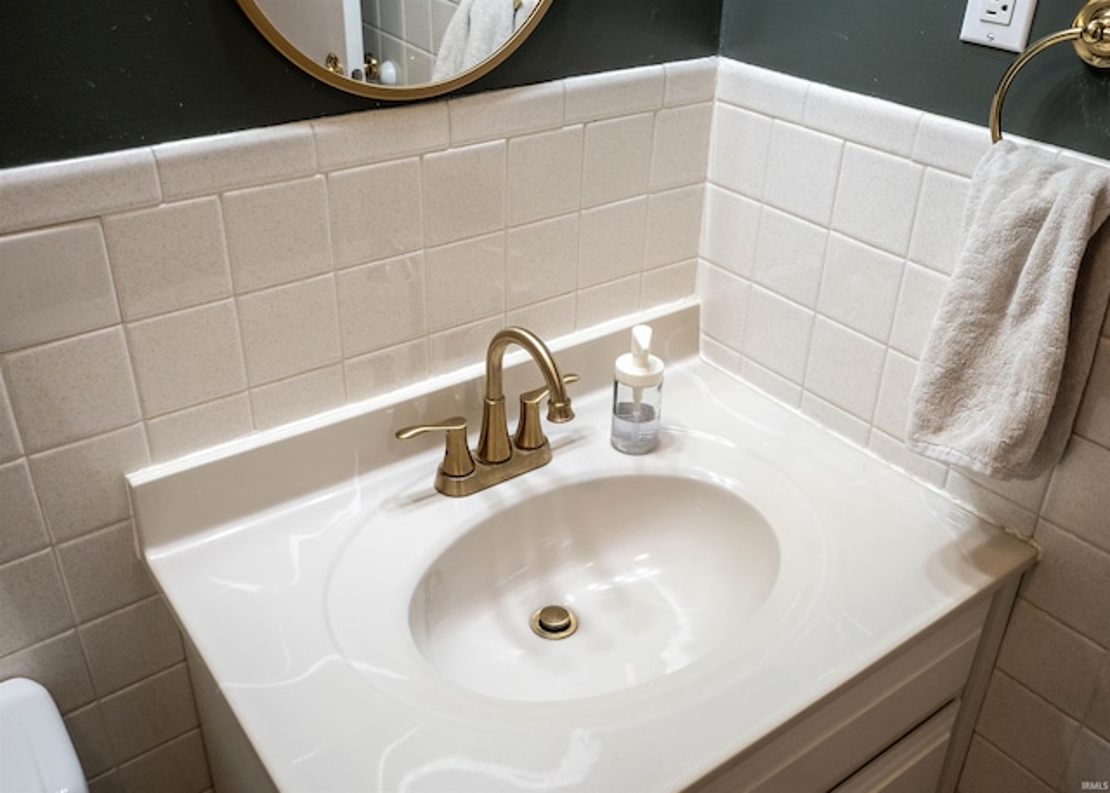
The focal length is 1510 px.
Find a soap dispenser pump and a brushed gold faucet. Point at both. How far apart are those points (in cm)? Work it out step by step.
Soap dispenser pump: at (637, 396), depth: about 166.0 cm
Brushed gold faucet: at (495, 424), depth: about 160.5 cm
Offset across the image: about 15.7 cm
Depth offset = 166.0 - 160.5 = 5.5 cm
Distance = sqrt(offset across the image^2 + depth offset^2) = sqrt(15.7^2 + 5.5^2) = 16.6 cm
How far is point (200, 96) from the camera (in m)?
1.389
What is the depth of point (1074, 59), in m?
1.384
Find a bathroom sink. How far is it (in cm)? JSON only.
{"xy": [590, 559], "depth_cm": 167.2}
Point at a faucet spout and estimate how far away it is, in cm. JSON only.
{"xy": [496, 396], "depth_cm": 159.5}
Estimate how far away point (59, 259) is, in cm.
136.3
